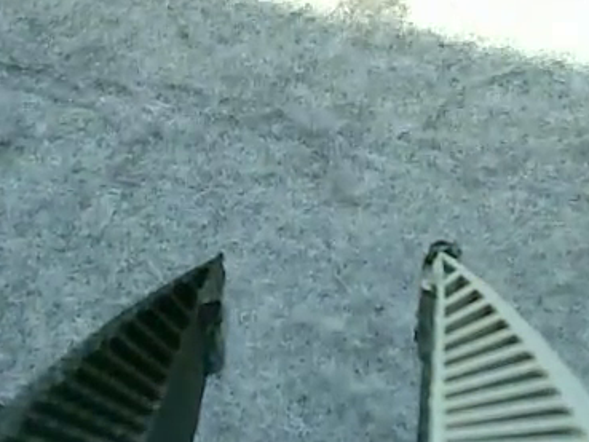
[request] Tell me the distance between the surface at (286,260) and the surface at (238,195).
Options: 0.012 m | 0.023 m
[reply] 0.023 m
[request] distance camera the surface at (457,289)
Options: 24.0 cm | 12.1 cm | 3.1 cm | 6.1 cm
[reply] 12.1 cm
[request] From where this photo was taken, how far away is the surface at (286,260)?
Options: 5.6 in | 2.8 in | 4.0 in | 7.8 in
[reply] 7.8 in
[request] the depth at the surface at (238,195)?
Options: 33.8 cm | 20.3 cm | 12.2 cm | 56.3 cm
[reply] 20.3 cm
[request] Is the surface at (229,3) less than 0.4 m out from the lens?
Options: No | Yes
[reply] Yes
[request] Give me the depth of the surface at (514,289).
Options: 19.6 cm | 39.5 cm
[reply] 19.6 cm
